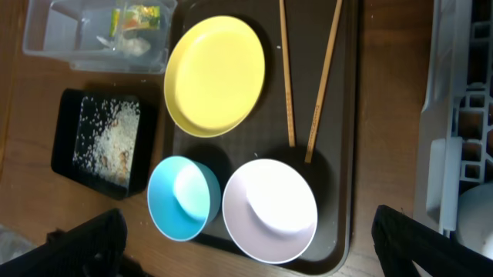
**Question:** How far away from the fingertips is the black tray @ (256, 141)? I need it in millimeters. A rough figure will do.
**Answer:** 260 mm.

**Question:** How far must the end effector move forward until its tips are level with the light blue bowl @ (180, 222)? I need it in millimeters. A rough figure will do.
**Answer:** 225 mm forward.

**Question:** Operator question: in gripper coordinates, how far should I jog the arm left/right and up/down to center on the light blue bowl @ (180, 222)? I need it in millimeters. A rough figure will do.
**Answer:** Go 100 mm left and 211 mm down.

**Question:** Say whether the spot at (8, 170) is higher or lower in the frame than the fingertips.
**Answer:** In the frame, the spot at (8, 170) appears higher than the fingertips.

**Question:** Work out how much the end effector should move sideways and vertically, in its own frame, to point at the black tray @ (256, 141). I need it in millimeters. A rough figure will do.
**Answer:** Go 15 mm right and 80 mm down.

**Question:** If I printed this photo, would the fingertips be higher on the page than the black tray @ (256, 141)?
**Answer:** No.

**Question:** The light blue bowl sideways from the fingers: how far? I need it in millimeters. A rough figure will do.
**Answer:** Roughly 100 mm left for the light blue bowl.

